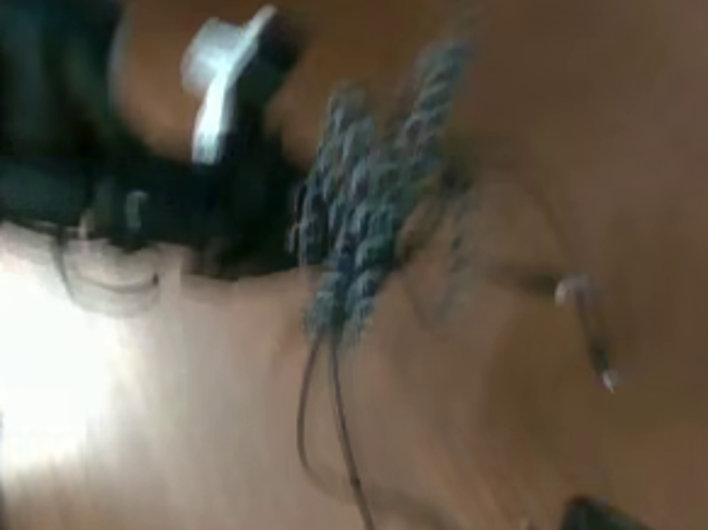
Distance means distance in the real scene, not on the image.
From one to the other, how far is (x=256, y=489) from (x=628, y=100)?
0.366 meters

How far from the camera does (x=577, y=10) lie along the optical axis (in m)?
0.623

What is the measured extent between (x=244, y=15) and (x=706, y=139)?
0.424 metres

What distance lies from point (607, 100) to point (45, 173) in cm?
40.0

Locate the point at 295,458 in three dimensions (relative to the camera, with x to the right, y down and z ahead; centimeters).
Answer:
(-3.9, 12.6, 51.8)

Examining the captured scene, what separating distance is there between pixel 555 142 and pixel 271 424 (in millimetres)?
278

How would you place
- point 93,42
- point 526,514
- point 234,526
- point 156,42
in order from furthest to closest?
point 156,42 → point 234,526 → point 526,514 → point 93,42

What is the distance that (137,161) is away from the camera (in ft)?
1.152

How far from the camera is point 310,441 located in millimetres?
520

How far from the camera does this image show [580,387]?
0.485 meters

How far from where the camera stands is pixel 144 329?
60.5 centimetres

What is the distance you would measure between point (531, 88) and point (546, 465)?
278mm

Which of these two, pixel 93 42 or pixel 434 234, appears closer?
pixel 93 42

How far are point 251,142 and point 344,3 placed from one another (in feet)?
1.227

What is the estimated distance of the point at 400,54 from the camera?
2.163 feet

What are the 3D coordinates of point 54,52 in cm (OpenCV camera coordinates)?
(-11.9, -8.5, 30.0)

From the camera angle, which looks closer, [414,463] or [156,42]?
[414,463]

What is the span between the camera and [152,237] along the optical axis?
0.363m

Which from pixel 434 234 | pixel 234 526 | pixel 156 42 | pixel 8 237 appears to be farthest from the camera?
pixel 156 42

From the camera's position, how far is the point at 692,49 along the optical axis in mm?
575

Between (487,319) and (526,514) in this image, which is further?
(487,319)

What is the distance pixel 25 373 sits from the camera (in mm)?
623

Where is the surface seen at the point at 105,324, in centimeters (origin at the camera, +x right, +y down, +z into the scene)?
(-20.1, 4.8, 62.0)
